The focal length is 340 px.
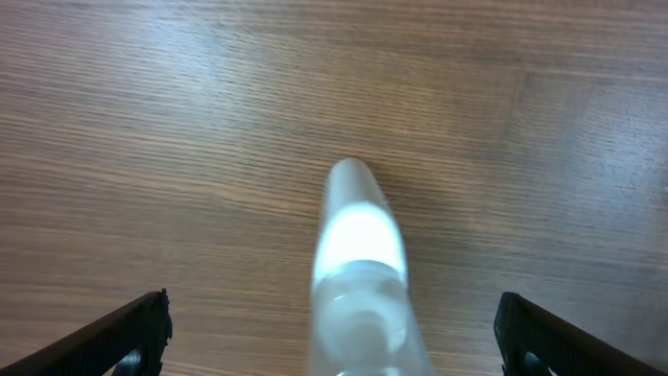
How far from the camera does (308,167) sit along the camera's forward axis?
0.656 feet

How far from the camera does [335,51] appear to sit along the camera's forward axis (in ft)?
0.602

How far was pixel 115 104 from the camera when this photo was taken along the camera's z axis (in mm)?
194

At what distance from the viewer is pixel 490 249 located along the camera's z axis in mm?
210

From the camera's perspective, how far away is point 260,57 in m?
0.185

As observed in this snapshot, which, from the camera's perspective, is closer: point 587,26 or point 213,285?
point 587,26

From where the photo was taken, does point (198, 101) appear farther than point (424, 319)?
No

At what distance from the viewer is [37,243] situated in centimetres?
21.7

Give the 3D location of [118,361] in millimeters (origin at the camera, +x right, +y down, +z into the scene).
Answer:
(-48, 38, 74)

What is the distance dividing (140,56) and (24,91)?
73 millimetres

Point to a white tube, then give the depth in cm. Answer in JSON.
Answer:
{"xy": [360, 240], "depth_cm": 10.2}

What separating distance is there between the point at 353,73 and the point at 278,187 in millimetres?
78

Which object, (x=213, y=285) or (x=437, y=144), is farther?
(x=213, y=285)

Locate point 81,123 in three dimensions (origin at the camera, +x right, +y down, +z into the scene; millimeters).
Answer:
(-149, -38, 197)

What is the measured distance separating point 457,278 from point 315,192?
0.348 ft

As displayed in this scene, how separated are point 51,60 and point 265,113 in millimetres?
124

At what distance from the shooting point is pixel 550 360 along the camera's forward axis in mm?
72

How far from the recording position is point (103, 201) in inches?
8.22
